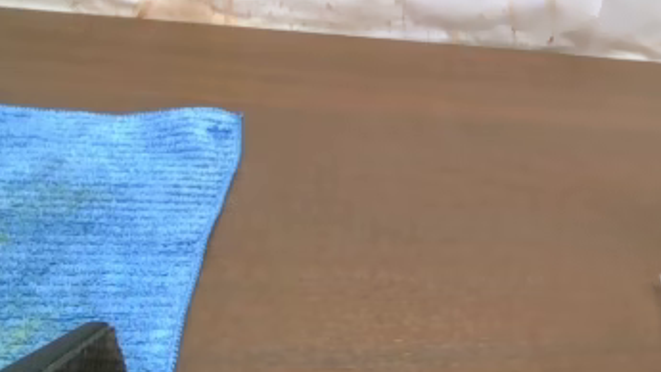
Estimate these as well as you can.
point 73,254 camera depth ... 34.3 cm.
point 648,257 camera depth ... 36.3 cm.
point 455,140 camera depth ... 45.8 cm.
